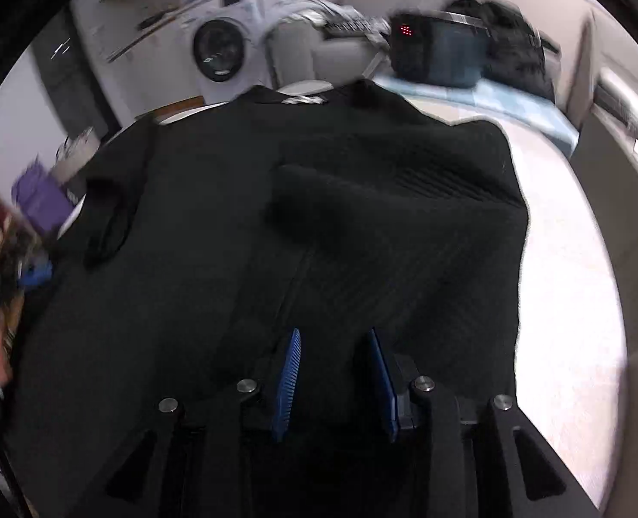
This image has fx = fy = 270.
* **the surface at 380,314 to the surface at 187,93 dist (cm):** 286.8
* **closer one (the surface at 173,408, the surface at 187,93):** surface at 173,408
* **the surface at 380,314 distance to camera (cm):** 13.2
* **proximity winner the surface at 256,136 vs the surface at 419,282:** surface at 419,282
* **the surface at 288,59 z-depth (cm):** 123.6
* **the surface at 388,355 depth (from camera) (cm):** 9.5
